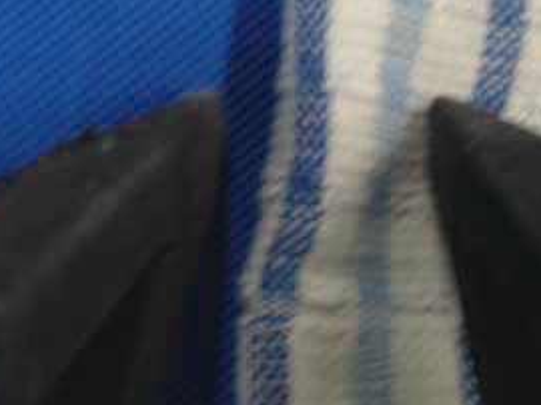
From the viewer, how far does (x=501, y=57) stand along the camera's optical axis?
166 mm

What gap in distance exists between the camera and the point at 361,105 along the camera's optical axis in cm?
16.1

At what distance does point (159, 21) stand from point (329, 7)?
0.074ft

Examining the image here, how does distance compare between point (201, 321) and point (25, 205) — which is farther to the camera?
point (201, 321)

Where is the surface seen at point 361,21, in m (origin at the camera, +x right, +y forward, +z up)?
(0.011, 0.160, 0.023)

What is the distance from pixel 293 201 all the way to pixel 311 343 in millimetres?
18

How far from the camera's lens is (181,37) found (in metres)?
0.165

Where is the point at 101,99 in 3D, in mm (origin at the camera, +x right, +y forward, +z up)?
(-22, 164, 13)

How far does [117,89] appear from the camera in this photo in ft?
0.539

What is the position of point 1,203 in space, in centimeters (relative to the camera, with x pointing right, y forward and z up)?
(-2.2, 10.3, 0.0)

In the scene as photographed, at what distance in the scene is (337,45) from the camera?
0.158 m

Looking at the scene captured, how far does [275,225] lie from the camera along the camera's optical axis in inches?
6.28

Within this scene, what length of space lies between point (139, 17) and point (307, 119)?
27 mm

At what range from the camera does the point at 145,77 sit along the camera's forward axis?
165mm

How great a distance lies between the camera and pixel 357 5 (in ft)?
0.524

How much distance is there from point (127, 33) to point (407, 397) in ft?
0.200

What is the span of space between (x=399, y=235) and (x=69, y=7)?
0.174ft

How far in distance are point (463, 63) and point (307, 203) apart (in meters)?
0.028

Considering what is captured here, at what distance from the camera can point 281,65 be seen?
0.532 ft
